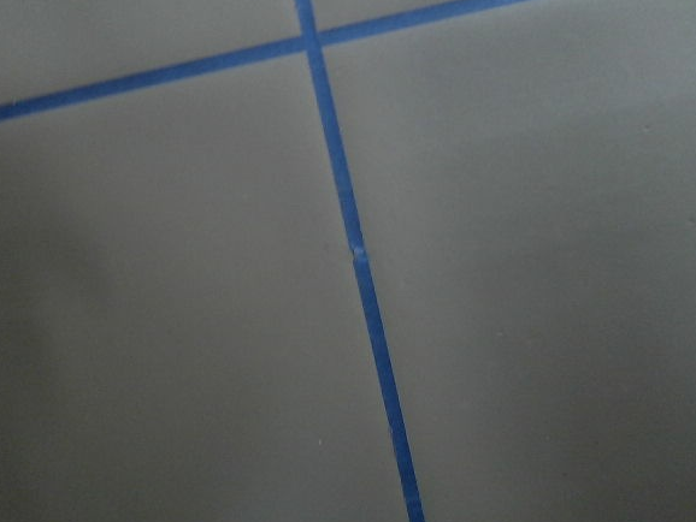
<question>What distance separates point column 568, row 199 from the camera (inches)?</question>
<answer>13.8</answer>
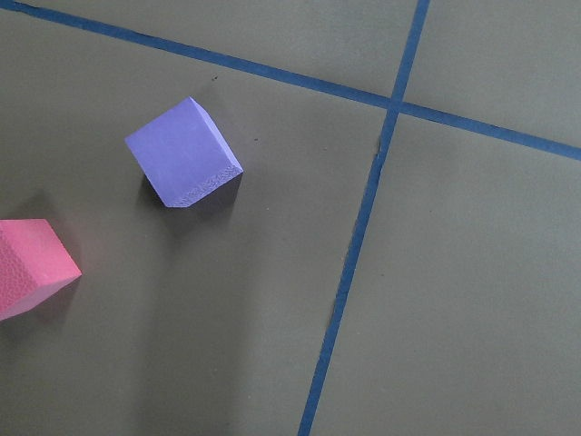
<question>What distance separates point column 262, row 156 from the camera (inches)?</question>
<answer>14.5</answer>
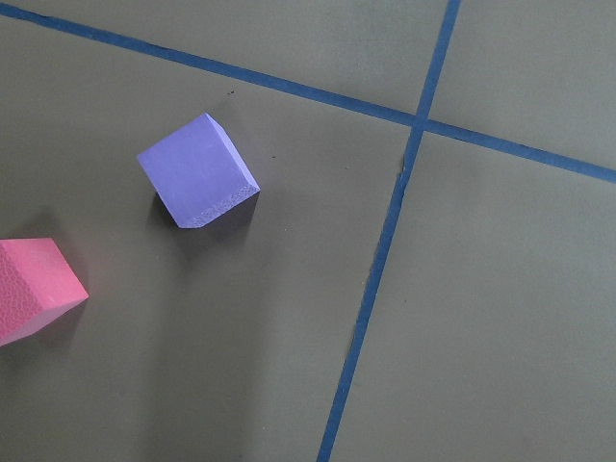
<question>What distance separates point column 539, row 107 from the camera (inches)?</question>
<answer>14.4</answer>
